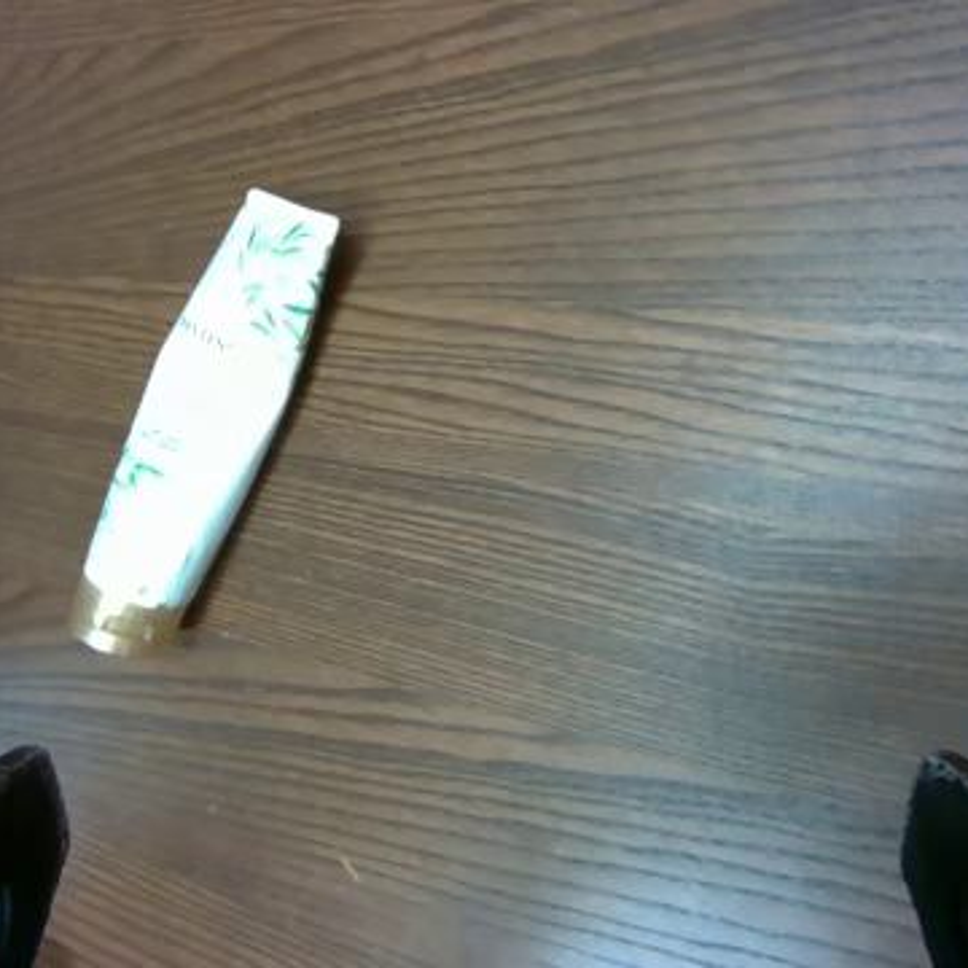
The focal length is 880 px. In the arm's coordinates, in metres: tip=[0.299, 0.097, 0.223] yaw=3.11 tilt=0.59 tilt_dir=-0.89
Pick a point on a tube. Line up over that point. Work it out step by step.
Tube: pixel (227, 367)
Where the gripper would land: (748, 584)
Error right in the picture ≈ -0.211 m
Error up in the picture ≈ 0.084 m
Picture right, in the arm's axes = (cos(yaw), sin(yaw)) = (cos(3.11), sin(3.11)) = (-1.000, 0.032)
Picture up, in the arm's axes = (-sin(yaw), cos(yaw)) = (-0.032, -1.000)
Move = error right * picture right + error up * picture up = -0.211 * (-1.000, 0.032) + 0.084 * (-0.032, -1.000) = (0.208, -0.091) m
New position = tip + move = (0.299, 0.097) + (0.208, -0.091) = (0.507, 0.006) m
Distance to move = sqrt(0.208^2 + (-0.091)^2) = 0.227 m
Lined up to begin with (within 0.02 m)? 0.227 >= 0.02, so no
